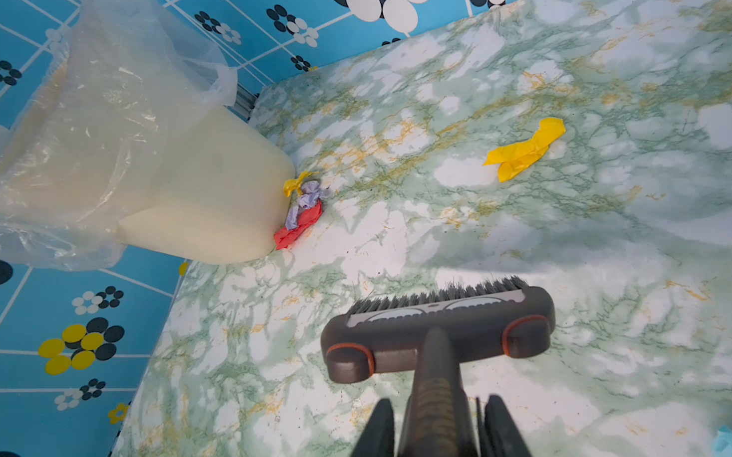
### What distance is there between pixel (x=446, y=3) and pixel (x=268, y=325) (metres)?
0.497 metres.

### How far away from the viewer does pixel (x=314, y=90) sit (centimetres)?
66.4 centimetres.

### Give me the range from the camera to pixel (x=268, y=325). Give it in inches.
19.9 inches.

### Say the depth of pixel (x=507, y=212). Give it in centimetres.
32.7 centimetres.

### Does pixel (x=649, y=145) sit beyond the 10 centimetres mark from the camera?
Yes.

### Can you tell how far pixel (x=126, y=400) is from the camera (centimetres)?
73.3 centimetres.

